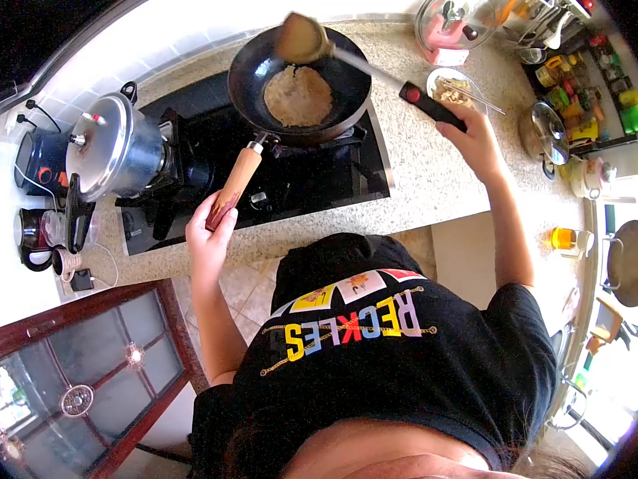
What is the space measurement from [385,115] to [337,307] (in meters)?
0.51

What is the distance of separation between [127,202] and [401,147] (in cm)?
76.8

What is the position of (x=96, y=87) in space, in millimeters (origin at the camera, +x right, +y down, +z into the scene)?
(-743, -518, 446)

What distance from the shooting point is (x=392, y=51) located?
0.54 meters

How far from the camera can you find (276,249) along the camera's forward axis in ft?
1.88

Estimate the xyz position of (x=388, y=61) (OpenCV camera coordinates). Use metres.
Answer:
(0.205, -0.491, 0.536)

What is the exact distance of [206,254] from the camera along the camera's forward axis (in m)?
0.32

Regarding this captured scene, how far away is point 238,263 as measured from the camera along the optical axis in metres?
0.57

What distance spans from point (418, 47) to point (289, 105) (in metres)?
0.48

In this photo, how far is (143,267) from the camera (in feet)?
1.88

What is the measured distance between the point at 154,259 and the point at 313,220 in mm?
452

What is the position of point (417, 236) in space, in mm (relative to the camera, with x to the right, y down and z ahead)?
(558, -13, 1313)

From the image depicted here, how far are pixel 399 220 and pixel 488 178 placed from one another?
1.035 ft

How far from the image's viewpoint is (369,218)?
1.871 ft

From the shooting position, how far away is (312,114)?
0.48 m

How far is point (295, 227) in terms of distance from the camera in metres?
0.57

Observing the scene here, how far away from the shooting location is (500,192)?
251 millimetres
